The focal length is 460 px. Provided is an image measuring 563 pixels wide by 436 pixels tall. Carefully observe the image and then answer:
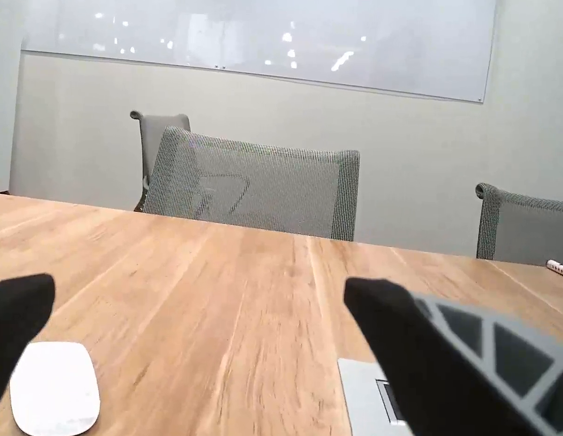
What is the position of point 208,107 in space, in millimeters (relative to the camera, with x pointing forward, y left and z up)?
(2597, 407, 646)

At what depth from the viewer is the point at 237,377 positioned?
1.242 ft

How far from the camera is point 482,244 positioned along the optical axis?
3.305ft

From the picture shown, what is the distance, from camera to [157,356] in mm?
381

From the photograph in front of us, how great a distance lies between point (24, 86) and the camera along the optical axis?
2594 millimetres

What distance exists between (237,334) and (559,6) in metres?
2.107

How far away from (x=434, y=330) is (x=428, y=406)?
14 millimetres

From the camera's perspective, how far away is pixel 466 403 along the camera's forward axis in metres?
0.078

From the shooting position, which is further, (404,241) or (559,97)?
(404,241)

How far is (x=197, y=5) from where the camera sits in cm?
248.8

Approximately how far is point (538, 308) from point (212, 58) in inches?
89.31

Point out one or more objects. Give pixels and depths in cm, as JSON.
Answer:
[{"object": "white oval mouse", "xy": [56, 391], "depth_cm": 28.3}]

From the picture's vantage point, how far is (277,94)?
2.572 metres

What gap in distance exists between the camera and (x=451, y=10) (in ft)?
8.069

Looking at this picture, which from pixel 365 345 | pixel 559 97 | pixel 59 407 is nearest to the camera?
pixel 59 407

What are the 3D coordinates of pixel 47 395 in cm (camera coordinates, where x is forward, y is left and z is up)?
(27.8, 14.8, -11.9)

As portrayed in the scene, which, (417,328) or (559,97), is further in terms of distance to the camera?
(559,97)

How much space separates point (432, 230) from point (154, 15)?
2045 mm
